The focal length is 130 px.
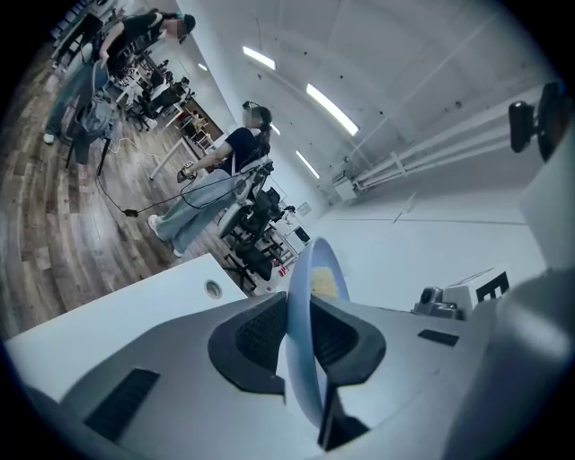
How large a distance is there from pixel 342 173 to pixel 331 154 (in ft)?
3.543

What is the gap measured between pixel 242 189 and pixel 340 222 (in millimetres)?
2700

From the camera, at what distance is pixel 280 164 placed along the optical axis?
17.061 feet

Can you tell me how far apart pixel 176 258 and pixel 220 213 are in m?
1.933

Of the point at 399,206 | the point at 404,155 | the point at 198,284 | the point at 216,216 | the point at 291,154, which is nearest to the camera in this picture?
the point at 198,284

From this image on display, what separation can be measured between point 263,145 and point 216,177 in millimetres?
469

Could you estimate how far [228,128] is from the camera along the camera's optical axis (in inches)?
192.69

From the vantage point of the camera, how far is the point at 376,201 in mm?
2517

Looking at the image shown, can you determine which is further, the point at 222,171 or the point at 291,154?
the point at 291,154

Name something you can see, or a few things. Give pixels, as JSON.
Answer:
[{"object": "plate", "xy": [305, 359]}]

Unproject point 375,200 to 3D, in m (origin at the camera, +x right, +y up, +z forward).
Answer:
(1.822, 0.598, 2.645)

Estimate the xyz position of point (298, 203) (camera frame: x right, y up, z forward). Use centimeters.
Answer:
(30.4, 98.8, 533.2)

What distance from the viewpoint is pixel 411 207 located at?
1.430 metres

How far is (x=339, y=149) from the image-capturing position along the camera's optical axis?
3409 mm

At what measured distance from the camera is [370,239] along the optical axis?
5.323 ft

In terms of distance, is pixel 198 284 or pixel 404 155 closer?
pixel 198 284

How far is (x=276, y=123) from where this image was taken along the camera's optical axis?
463.6cm

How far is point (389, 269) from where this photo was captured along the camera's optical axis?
39.43 inches
